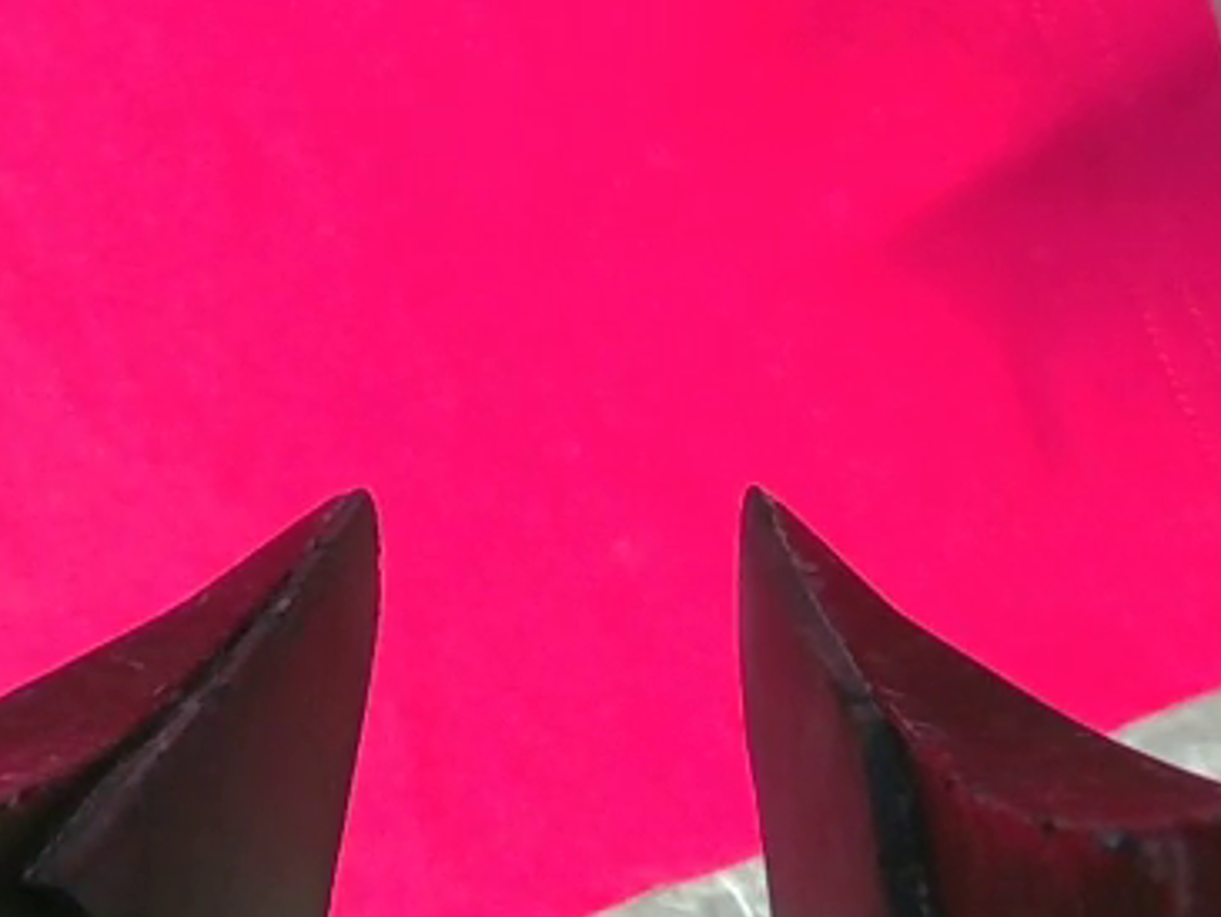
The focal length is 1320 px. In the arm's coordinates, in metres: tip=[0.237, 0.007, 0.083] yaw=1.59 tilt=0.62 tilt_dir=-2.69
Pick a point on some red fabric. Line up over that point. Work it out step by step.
Red fabric: pixel (553, 58)
Going straight down, the gripper lands at: (704, 340)
Error right in the picture ≈ -0.025 m
Error up in the picture ≈ 0.045 m
Picture right, in the arm's axes = (cos(yaw), sin(yaw)) = (cos(1.59), sin(1.59)) = (-0.019, 1.000)
Picture up, in the arm's axes = (-sin(yaw), cos(yaw)) = (-1.000, -0.019)
Move = error right × picture right + error up × picture up = -0.025 × (-0.019, 1.000) + 0.045 × (-1.000, -0.019) = (-0.045, -0.026) m
New position = tip + move = (0.237, 0.007) + (-0.045, -0.026) = (0.192, -0.019) m
Length of the move = √((-0.045)² + (-0.026)²) = 0.052 m
Lined up to begin with (within 0.02 m)? 0.052 ≥ 0.02, so no
